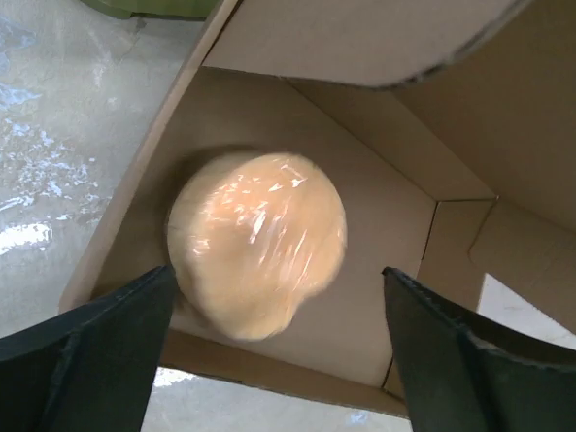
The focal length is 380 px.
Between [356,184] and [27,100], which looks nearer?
[27,100]

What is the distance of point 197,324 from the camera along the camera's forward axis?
0.816 feet

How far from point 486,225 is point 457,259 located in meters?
0.037

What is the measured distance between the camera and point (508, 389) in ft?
0.200

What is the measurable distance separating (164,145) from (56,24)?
103 millimetres

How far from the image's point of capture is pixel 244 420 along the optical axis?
270 millimetres

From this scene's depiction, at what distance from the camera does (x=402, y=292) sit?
0.120m

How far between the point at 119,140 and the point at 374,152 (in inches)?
8.00

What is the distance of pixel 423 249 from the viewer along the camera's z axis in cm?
35.0

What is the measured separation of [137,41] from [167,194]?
111 mm

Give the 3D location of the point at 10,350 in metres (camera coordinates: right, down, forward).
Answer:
(-0.052, 0.025, 0.072)

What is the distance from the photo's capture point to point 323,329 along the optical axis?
300 mm

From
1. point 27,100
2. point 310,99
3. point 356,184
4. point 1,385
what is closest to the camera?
point 1,385

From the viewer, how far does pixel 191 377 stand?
0.259m

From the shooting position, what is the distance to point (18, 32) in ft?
0.775

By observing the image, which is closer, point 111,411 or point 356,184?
point 111,411

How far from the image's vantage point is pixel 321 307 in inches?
11.84

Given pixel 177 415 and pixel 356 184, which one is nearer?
pixel 177 415

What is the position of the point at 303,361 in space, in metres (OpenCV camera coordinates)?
(0.012, 0.112, 0.291)

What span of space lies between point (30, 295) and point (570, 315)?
1.101ft

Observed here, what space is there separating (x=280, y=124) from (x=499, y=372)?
0.250 m

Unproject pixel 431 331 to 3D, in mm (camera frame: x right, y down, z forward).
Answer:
(36, 29, 95)

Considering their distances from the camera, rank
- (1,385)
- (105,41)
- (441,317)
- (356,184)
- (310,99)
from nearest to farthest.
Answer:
(1,385), (441,317), (105,41), (310,99), (356,184)
